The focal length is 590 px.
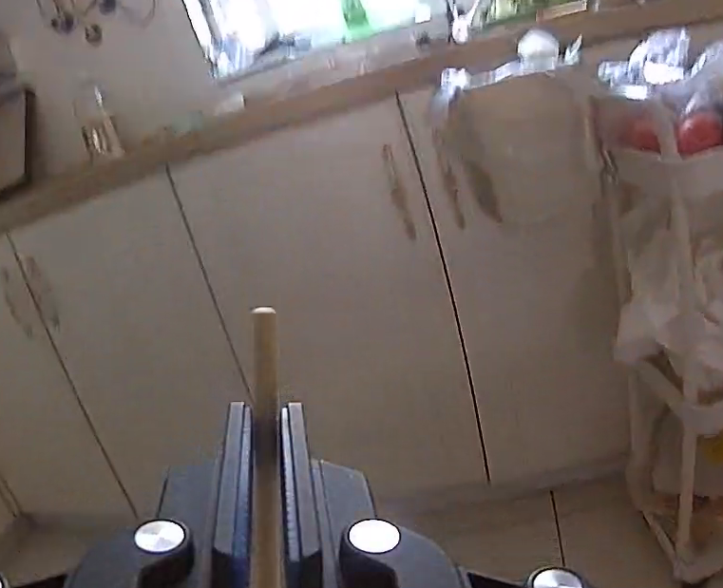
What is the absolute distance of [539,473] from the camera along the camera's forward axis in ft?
3.17

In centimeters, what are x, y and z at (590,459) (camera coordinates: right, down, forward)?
(40.6, 28.4, 93.9)

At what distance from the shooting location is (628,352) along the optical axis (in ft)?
2.25

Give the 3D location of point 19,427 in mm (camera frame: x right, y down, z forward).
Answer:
(-745, 305, 1111)

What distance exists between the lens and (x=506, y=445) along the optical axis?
95.4 centimetres

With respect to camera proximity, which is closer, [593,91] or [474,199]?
[593,91]

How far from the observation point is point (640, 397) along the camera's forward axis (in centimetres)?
78.3

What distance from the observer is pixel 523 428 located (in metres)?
0.94

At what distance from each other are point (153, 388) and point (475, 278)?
60.2 cm

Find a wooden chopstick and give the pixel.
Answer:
(266,501)

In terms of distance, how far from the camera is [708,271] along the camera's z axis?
573 mm

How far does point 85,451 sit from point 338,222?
0.74 meters

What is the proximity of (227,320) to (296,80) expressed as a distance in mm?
652

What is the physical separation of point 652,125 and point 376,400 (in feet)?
2.01

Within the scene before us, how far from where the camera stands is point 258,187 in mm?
857

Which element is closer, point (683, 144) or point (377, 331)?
point (683, 144)

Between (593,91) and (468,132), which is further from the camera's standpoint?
(468,132)

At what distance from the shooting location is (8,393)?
3.548ft
